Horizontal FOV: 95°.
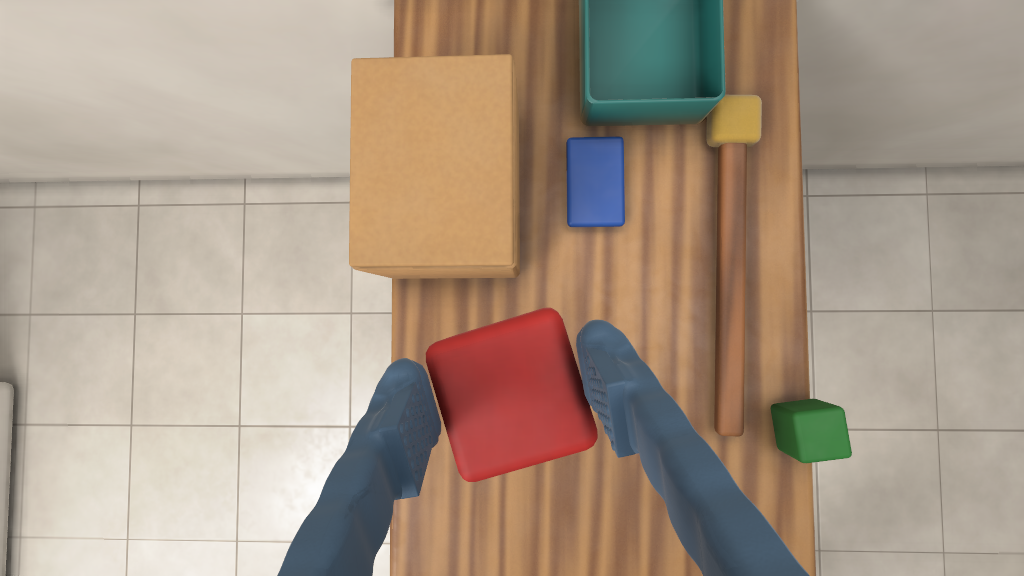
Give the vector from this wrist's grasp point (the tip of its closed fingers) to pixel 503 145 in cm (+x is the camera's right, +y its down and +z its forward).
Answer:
(-0.5, -15.1, 21.4)

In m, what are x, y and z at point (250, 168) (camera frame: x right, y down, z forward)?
(-0.666, -0.304, 1.208)

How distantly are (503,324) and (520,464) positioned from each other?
0.169 ft

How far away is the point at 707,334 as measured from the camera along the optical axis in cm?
49.2

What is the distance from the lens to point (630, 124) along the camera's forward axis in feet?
1.63

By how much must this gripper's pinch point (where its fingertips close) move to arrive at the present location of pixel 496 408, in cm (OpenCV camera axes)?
(-0.4, 1.0, 0.1)

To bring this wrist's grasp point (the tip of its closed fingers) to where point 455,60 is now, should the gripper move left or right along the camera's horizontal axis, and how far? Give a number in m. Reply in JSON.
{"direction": "left", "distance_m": 0.045}

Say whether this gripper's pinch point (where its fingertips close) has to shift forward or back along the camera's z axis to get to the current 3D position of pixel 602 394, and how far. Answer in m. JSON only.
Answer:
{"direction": "back", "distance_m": 0.032}

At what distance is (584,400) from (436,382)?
55 millimetres

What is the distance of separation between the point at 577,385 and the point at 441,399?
51mm

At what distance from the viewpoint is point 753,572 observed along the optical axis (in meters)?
0.07

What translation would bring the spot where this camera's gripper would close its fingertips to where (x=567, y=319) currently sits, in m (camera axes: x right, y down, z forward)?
(0.060, -0.001, 0.325)

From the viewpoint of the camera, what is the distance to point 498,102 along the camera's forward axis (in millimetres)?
390

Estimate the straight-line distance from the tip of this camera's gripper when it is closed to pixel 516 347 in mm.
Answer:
13

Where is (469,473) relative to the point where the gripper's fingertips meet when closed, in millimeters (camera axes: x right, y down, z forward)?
(-14, 34, 1)

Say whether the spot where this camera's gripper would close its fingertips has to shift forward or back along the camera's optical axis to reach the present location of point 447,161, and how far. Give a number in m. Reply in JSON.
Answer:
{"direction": "forward", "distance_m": 0.216}

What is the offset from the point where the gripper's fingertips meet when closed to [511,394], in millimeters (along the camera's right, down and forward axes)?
(2, 5, 0)

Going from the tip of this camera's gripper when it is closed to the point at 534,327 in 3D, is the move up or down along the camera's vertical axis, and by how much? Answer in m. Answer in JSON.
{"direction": "up", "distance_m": 0.020}

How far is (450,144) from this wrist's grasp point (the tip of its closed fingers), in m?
0.27

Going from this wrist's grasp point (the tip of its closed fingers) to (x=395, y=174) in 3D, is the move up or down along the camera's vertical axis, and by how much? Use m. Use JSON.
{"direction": "up", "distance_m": 0.128}
